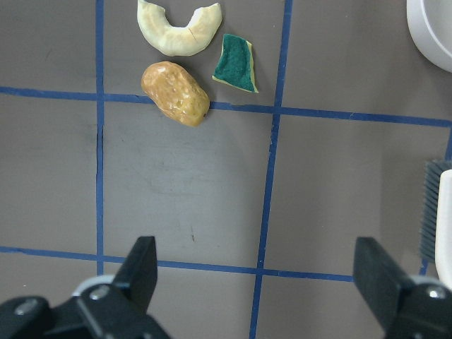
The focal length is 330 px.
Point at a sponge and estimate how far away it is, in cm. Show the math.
Pixel: (234, 70)
Endpoints: (234, 86), (247, 41)
Size in pixels = sqrt((247 - 234)**2 + (86 - 41)**2) = 47 px
Real size ~ 5.6 cm
Distance = focal length * real size / size in pixels = 330 * 5.6 / 47 = 39.3 cm
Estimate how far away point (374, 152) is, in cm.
44.2
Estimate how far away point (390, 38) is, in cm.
42.1
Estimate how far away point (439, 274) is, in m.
0.414
